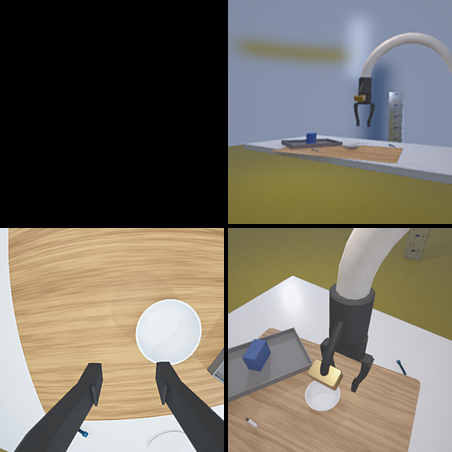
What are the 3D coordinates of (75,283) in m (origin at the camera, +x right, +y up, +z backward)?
(-0.053, 0.080, -0.225)

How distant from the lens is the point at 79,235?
0.667 ft

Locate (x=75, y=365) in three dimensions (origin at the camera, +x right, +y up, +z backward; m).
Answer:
(-0.058, -0.040, -0.263)

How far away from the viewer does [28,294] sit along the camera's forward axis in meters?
0.235

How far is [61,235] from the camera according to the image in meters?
0.204

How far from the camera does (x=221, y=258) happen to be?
193 mm

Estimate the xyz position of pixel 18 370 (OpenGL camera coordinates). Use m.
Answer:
(-0.176, -0.055, -0.278)

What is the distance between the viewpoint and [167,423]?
0.290m

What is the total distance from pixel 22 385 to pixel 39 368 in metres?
0.066

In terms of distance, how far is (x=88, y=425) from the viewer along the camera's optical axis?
30.4 cm

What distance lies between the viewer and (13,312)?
0.808ft

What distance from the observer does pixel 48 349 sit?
25.9 centimetres

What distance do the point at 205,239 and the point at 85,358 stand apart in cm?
25.8

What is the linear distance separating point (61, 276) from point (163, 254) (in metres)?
0.147

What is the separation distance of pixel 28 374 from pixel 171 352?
252 mm

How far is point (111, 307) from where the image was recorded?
0.759 ft
